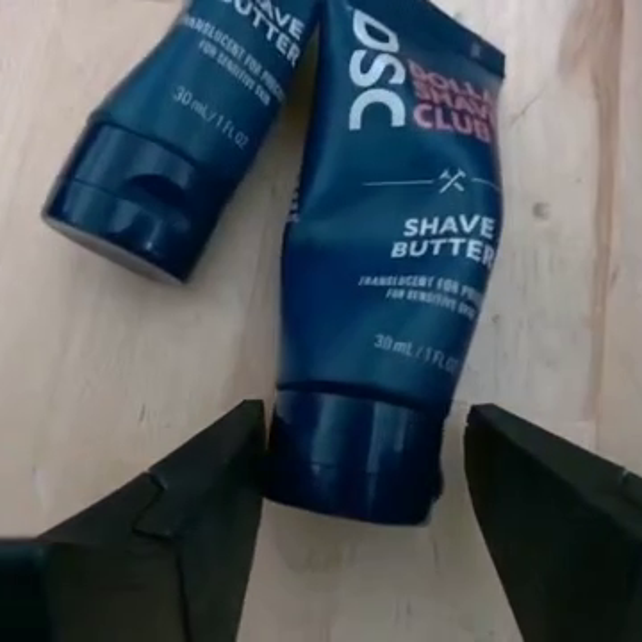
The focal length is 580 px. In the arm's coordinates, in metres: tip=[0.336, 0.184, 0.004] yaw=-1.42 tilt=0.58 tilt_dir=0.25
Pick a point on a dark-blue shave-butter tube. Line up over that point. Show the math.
Dark-blue shave-butter tube: at (391, 268)
Spot straight below the gripper: (360, 424)
Error right in the picture ≈ 0.003 m
Error up in the picture ≈ 0.023 m
Picture right, in the arm's axes = (cos(yaw), sin(yaw)) = (cos(-1.42), sin(-1.42)) = (0.150, -0.989)
Picture up, in the arm's axes = (-sin(yaw), cos(yaw)) = (0.989, 0.150)
Move = error right × picture right + error up × picture up = 0.003 × (0.150, -0.989) + 0.023 × (0.989, 0.150) = (0.023, 0.000) m
Goal = tip + move = (0.336, 0.184) + (0.023, 0.000) = (0.359, 0.184) m
Length of the move = √(0.023² + 0.000²) = 0.023 m
Lined up to begin with (within 0.02 m)? 0.023 ≥ 0.02, so no
